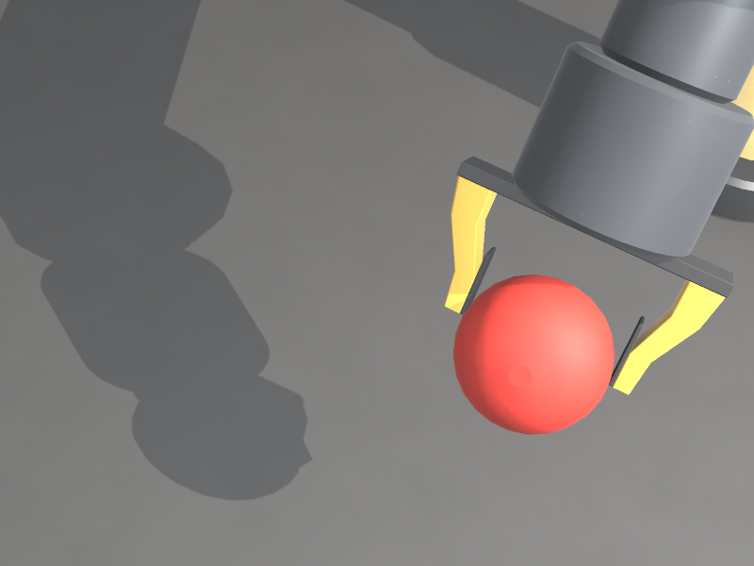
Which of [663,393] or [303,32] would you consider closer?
[663,393]

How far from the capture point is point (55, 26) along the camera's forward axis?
82.5 centimetres

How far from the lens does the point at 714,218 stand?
30.18 inches

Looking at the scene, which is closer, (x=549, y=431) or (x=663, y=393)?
(x=549, y=431)

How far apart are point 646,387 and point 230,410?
0.25 m

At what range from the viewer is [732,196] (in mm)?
750

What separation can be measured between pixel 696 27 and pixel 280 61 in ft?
1.59

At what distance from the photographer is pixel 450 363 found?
0.65 metres

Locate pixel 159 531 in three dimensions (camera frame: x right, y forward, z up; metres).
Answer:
(-0.111, 0.561, -0.127)

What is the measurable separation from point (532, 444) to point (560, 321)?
0.689 feet

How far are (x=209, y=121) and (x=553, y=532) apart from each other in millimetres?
376

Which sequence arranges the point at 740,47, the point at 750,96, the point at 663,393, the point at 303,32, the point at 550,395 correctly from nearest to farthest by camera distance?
the point at 740,47
the point at 550,395
the point at 663,393
the point at 750,96
the point at 303,32

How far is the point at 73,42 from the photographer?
815 millimetres

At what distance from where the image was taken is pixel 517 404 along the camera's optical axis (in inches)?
17.01

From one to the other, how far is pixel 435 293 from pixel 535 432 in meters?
0.25

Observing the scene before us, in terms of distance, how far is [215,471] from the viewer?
1.928 feet

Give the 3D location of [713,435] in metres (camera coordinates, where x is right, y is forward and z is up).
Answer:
(0.197, 0.641, -0.089)

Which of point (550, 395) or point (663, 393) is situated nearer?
point (550, 395)

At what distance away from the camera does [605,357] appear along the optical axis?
436 mm

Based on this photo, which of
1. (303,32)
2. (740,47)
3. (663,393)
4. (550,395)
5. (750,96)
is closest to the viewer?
(740,47)

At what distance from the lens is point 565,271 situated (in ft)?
2.35

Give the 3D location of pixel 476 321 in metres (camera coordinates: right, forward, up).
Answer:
(0.040, 0.440, -0.015)

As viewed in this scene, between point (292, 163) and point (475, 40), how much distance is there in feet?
0.70
